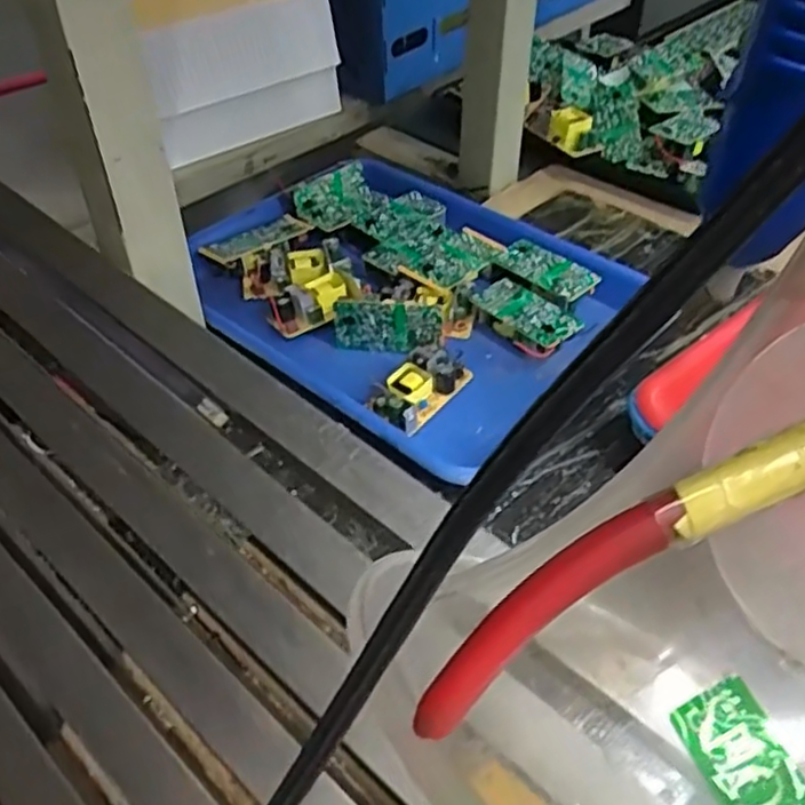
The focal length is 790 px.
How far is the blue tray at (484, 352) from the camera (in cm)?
60.5
